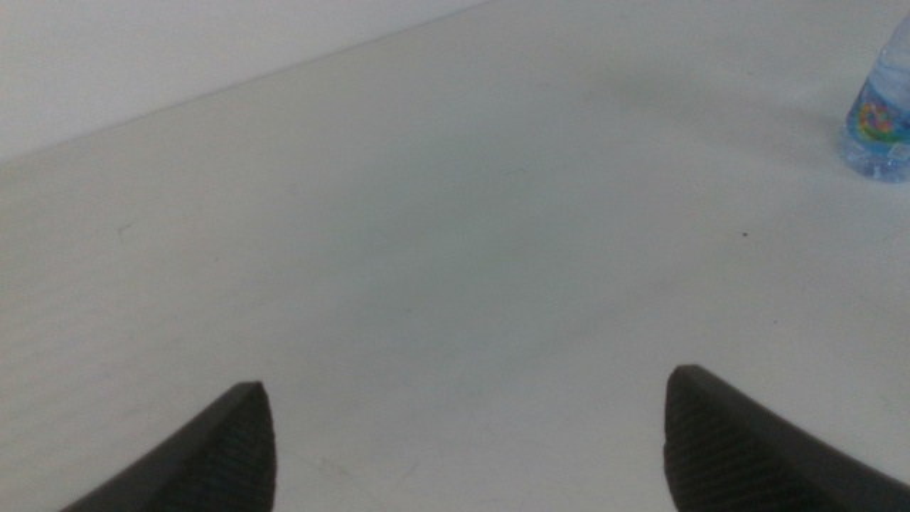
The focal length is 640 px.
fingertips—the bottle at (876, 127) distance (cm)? 42.3 cm
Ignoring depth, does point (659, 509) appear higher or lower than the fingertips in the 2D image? lower
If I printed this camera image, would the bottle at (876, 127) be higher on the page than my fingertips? yes
